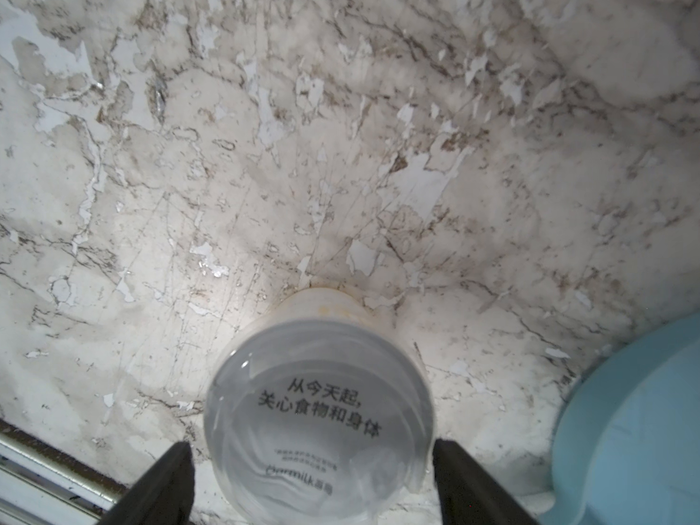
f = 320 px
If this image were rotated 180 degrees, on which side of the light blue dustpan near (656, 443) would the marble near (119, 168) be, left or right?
Right
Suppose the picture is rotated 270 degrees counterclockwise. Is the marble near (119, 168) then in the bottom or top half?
Top
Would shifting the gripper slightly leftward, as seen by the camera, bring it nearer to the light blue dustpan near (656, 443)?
No
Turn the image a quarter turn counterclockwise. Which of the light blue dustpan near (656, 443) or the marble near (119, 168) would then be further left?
The marble
